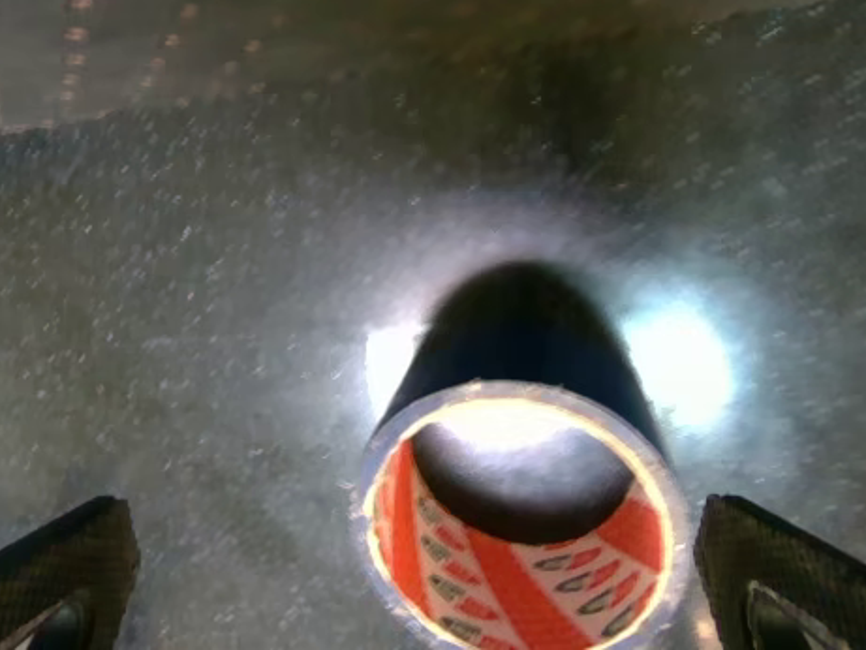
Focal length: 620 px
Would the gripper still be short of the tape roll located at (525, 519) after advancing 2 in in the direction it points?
yes
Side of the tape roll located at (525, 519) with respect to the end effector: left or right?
right
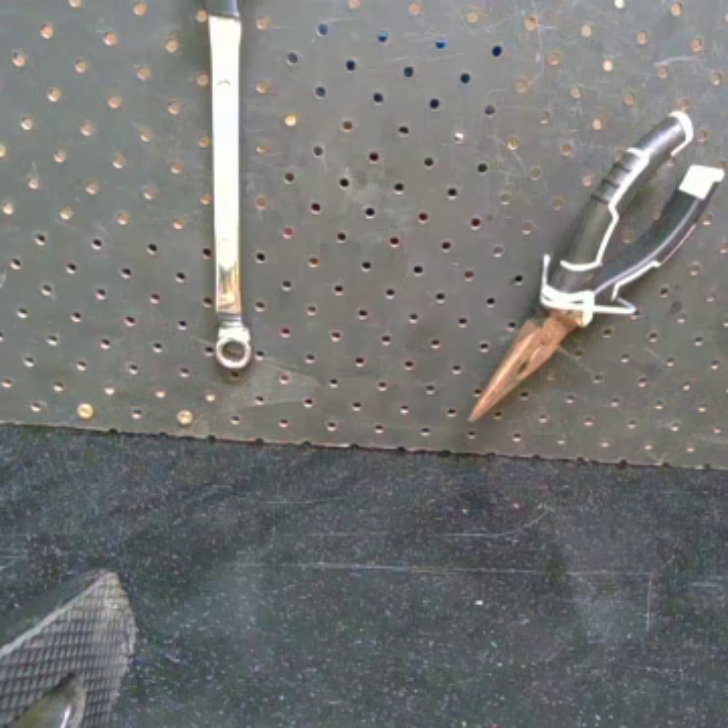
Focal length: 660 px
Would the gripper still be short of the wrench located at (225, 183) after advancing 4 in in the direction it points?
yes
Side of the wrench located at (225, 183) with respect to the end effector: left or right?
left
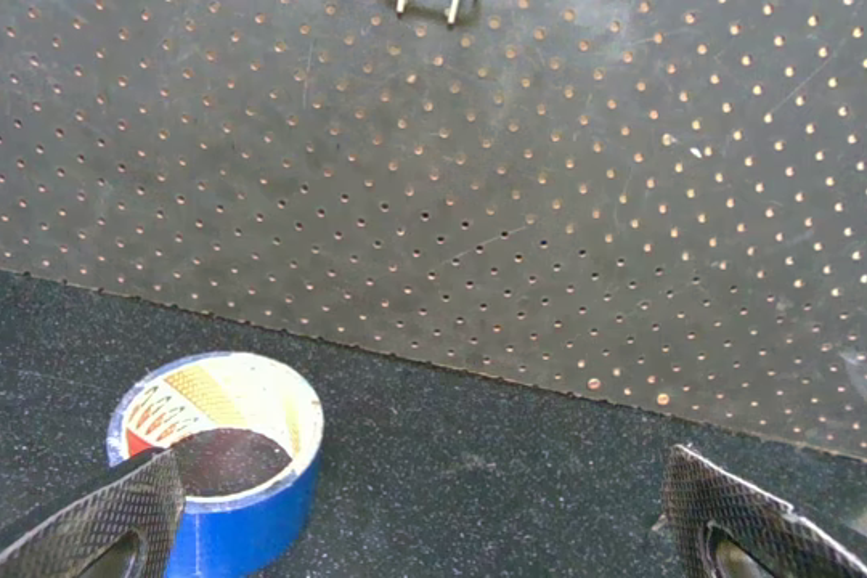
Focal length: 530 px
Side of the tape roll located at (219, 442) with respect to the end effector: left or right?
left
